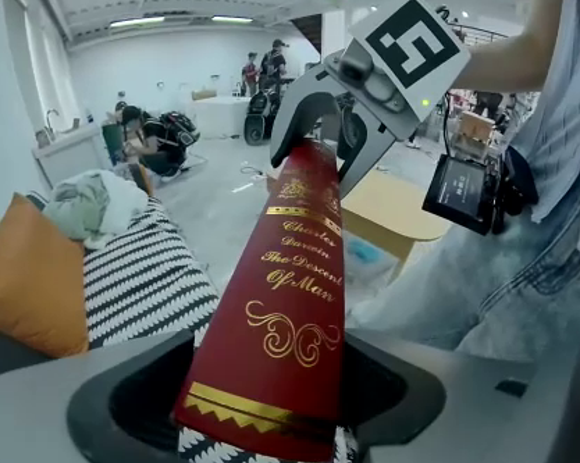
Is it the surface at (401,266) or the surface at (102,166) that's closer to the camera? Answer in a sentence. In the depth comparison of the surface at (401,266) and the surface at (102,166), the closer one is the surface at (401,266).
Is it the surface at (246,313) or the surface at (200,50) that's closer to the camera? Answer in a sentence. In the depth comparison of the surface at (246,313) and the surface at (200,50), the closer one is the surface at (246,313).
Is it the surface at (398,218) or the surface at (376,178) that's closer to the camera? Answer in a sentence. In the depth comparison of the surface at (398,218) and the surface at (376,178), the closer one is the surface at (398,218).
How far into the scene is the surface at (359,292), counting from the camera? Answer in a sentence. The range from the camera to the surface at (359,292) is 1.169 m.
